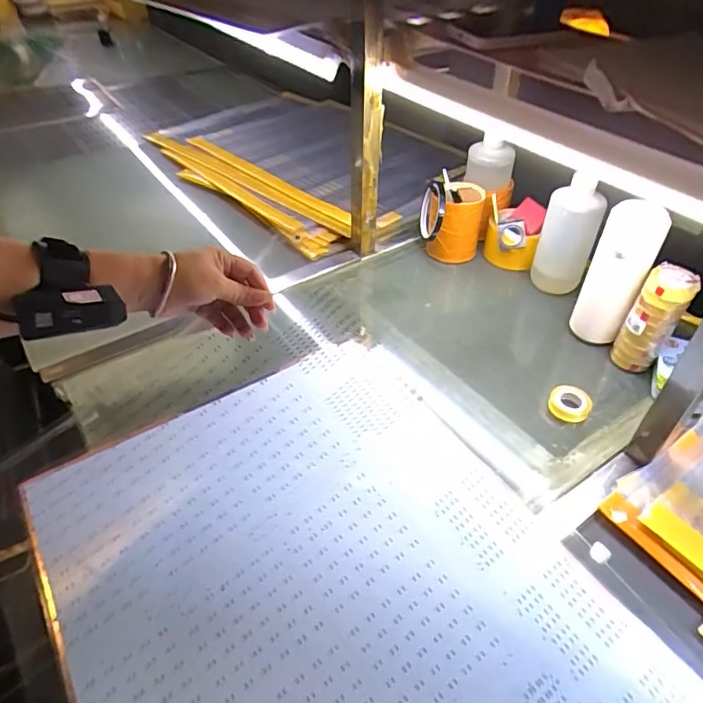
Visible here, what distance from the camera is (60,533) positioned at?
48.1 centimetres

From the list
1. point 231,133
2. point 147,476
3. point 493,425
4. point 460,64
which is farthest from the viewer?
point 231,133

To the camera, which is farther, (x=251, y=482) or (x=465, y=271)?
(x=465, y=271)

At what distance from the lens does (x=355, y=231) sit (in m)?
0.821

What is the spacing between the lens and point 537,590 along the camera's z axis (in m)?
0.424

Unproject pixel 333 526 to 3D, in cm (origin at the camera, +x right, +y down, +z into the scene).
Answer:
(-1.6, 15.6, 46.1)

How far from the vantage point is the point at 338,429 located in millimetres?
492

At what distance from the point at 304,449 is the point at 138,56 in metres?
1.384

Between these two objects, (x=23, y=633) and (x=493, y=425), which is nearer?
(x=493, y=425)

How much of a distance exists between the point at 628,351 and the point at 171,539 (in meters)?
0.562

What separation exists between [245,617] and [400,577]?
0.133 m

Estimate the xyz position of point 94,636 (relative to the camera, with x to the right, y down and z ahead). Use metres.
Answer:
(-0.209, 0.232, 0.421)

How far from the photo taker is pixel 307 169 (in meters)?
0.970

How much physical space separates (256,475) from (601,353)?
0.498 m

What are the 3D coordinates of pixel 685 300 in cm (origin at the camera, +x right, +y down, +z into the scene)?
(37.0, -5.7, 57.4)

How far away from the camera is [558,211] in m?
0.716

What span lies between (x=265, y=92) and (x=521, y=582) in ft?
3.660

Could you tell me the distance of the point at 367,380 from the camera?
502 mm

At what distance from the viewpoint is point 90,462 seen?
0.517 m

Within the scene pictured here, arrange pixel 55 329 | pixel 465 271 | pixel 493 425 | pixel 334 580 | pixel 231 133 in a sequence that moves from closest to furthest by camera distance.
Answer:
1. pixel 55 329
2. pixel 334 580
3. pixel 493 425
4. pixel 465 271
5. pixel 231 133

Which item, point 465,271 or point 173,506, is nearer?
point 173,506

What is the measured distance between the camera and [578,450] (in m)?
0.570

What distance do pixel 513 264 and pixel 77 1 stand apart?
4.180 feet
